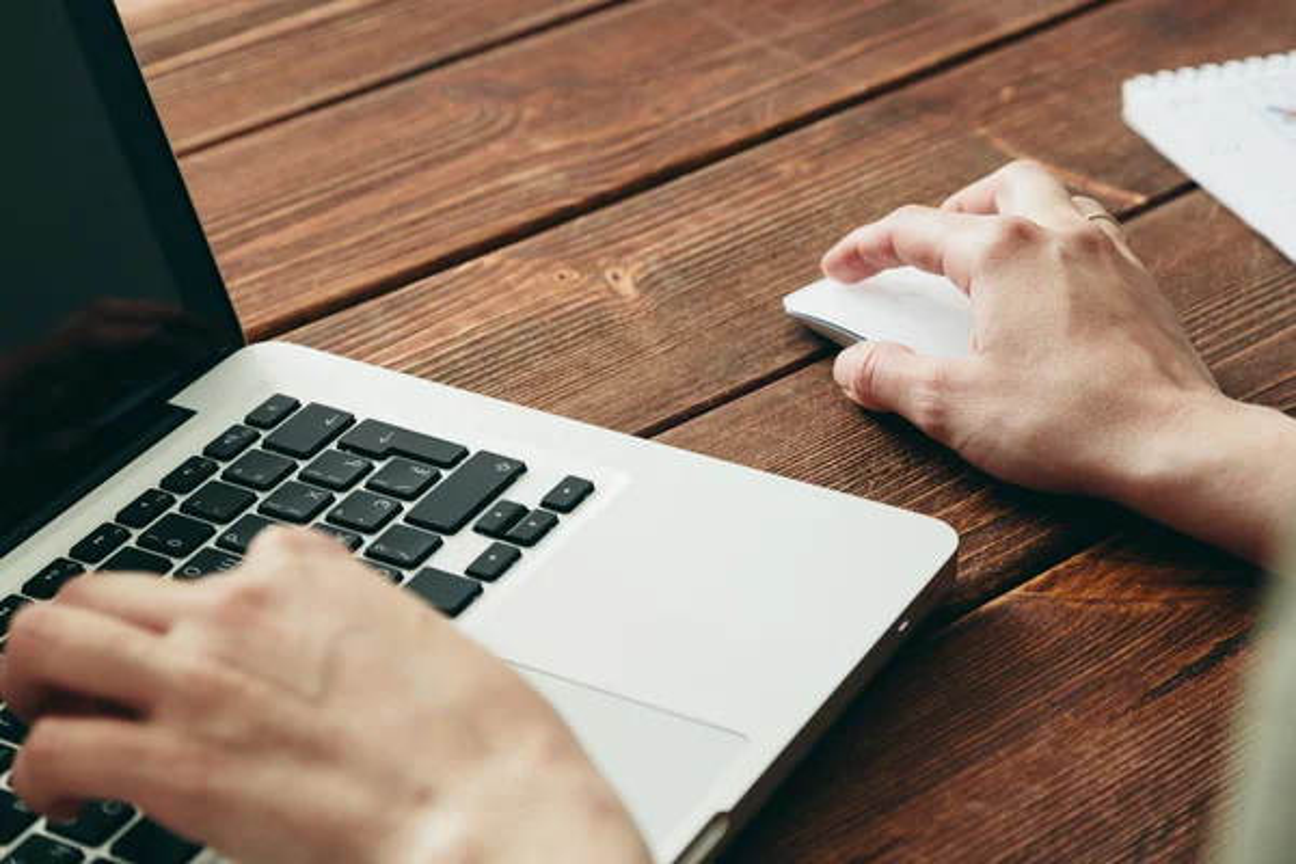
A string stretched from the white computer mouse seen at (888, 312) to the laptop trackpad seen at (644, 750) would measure 207 mm.
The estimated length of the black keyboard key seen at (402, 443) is 34 mm.
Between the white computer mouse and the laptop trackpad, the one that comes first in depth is the laptop trackpad.
